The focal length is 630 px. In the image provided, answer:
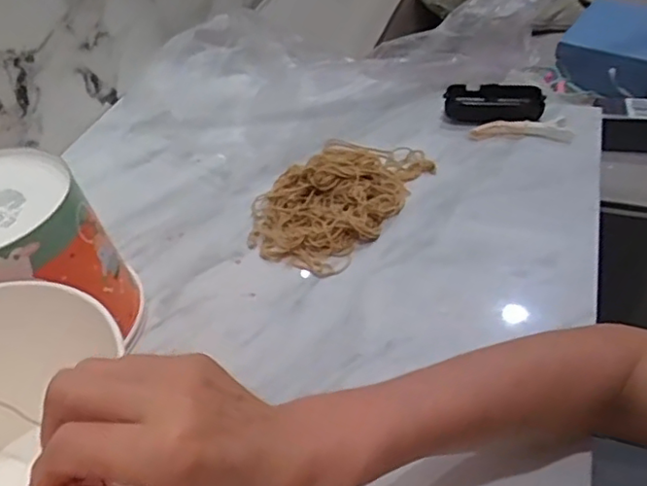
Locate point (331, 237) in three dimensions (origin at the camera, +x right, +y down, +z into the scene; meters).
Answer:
(0.008, -0.005, 0.584)

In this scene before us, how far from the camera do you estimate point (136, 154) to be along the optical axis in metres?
0.724

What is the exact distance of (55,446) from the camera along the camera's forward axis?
0.859ft

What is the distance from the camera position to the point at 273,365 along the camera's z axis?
1.656ft

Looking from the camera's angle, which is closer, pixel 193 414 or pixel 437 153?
pixel 193 414

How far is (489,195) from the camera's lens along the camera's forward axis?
2.078 feet

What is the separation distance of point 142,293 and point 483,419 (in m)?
0.326

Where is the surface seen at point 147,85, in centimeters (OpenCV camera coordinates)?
(-20.3, -18.2, 72.2)

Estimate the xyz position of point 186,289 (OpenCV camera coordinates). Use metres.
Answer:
(-0.125, 0.042, 0.570)

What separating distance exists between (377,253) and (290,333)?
118 mm

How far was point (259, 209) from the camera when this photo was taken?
62.5cm

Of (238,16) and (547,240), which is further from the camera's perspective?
(238,16)

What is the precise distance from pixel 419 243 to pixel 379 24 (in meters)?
1.167

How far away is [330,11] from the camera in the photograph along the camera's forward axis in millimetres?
1601

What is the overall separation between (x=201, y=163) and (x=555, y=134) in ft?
1.275

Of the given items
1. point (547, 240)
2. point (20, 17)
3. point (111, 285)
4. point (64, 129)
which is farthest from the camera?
point (64, 129)

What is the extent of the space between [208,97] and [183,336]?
319mm

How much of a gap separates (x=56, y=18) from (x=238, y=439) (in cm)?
60.3

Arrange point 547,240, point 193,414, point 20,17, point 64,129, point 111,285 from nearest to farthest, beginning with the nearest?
1. point 193,414
2. point 111,285
3. point 547,240
4. point 20,17
5. point 64,129

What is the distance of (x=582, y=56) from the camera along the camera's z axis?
1.096 meters

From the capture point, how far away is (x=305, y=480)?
0.294 metres

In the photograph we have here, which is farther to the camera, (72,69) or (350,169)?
(72,69)

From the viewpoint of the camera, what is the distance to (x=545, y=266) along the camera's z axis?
1.841 feet
